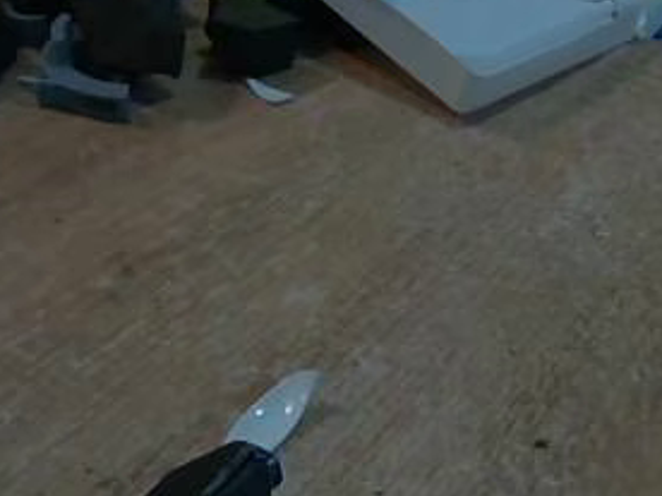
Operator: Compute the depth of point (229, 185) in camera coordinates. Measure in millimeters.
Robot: About 332 millimeters from the camera.
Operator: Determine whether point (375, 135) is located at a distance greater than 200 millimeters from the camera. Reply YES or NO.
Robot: YES
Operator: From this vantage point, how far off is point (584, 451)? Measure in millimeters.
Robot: Depth: 238 millimeters.
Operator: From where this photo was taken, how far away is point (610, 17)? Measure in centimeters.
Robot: 43.4 centimeters from the camera.
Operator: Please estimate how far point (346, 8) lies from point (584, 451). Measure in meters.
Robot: Just about 0.228 meters.
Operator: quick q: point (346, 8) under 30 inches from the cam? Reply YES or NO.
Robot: YES
